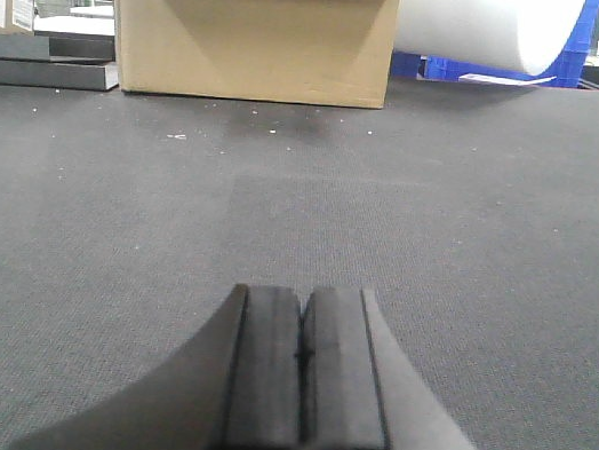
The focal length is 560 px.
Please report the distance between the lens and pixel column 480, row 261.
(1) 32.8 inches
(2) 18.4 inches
2
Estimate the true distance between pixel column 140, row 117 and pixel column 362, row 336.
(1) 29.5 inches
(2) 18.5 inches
1
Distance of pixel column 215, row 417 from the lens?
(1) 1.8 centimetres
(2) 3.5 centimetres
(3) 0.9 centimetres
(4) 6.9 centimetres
4
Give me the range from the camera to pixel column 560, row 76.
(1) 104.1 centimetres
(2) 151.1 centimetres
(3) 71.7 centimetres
2
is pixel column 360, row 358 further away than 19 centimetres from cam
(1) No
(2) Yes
1
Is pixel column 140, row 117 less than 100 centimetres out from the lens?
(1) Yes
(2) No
1
